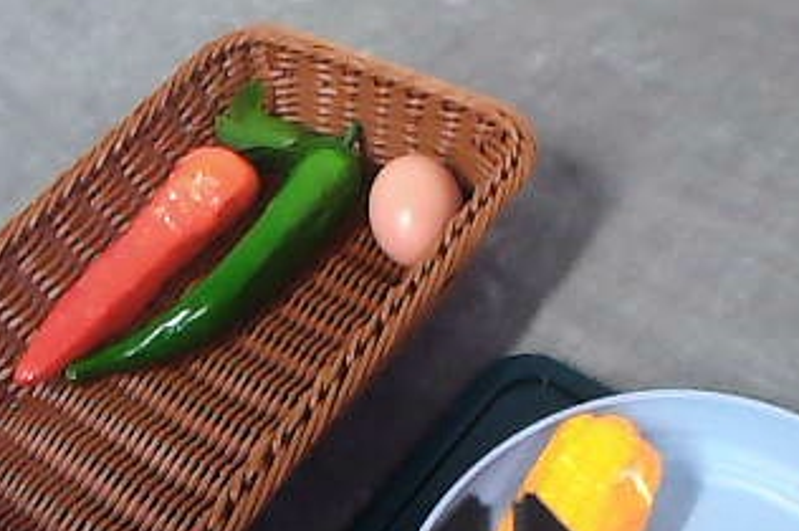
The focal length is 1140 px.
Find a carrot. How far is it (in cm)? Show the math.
Pixel: (213, 183)
Edge pixels: (17, 381), (241, 158)
Apparent size = √((241 − 17)² + (381 − 158)²) = 316 px
Physical size ≈ 13.9 cm
Depth = focal length × physical size ÷ apparent size = 1140 × 13.9 ÷ 316 = 50.1 cm
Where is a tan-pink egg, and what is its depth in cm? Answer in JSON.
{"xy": [415, 195], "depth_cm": 50.1}
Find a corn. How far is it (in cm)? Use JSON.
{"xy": [595, 474], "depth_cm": 39.6}
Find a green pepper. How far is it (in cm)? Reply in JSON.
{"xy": [319, 193], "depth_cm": 52.5}
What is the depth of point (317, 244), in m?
0.529
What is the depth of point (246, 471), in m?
0.410
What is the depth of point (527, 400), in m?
0.480
